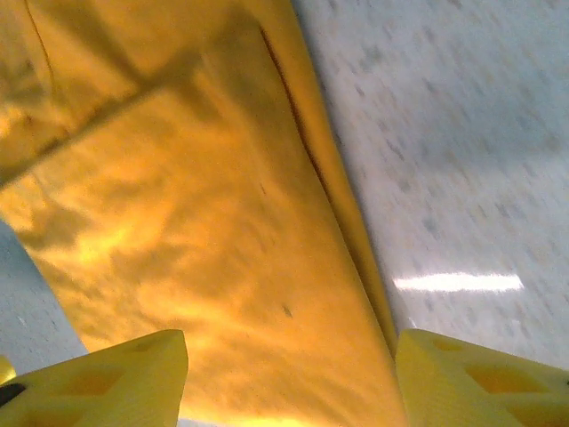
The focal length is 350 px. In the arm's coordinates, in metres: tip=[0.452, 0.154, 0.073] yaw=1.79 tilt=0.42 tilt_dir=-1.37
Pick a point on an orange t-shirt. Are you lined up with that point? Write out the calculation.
Orange t-shirt: at (196, 230)
Going straight down, the gripper lands at: (344, 250)
Error right in the picture ~ -0.070 m
Error up in the picture ~ -0.004 m
Picture right, in the arm's axes = (cos(yaw), sin(yaw)) = (cos(1.79), sin(1.79)) = (-0.217, 0.976)
Picture up, in the arm's axes = (-sin(yaw), cos(yaw)) = (-0.976, -0.217)
Move = error right * picture right + error up * picture up = -0.070 * (-0.217, 0.976) + (-0.004) * (-0.976, -0.217) = (0.019, -0.067) m
New position = tip + move = (0.452, 0.154) + (0.019, -0.067) = (0.471, 0.087) m
Distance to move = sqrt(0.019**2 + (-0.067)**2) = 0.070 m
Lined up (within 0.02 m)? 0.070 >= 0.02, so no
